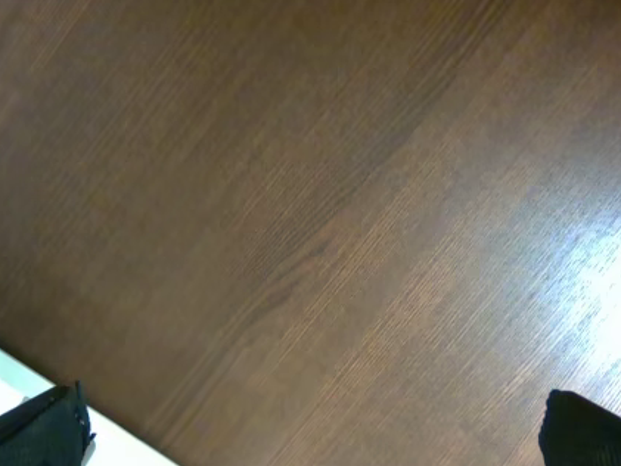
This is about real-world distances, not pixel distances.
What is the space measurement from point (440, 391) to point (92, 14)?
16.27 inches

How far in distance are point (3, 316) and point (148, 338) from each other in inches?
4.84

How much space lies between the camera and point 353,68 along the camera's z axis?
1.244 feet

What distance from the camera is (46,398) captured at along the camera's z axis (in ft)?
0.273

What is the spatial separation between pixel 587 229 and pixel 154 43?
375 millimetres

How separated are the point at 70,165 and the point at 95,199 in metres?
0.035

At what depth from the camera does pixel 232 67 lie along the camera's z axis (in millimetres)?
383

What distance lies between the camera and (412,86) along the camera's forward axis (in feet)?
1.238

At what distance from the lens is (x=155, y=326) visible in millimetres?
386

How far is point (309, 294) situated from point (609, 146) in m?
0.262

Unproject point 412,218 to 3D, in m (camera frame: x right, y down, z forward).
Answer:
(0.080, -0.011, 0.378)

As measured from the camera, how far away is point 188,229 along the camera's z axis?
0.385m

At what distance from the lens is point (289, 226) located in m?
0.382

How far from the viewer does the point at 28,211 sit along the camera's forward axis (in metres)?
0.390

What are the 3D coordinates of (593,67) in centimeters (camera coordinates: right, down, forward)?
(22.1, -12.9, 37.1)

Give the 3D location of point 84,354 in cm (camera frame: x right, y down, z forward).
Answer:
(-18.4, 10.0, 38.8)

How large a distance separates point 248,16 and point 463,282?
0.272m

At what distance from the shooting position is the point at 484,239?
0.376m
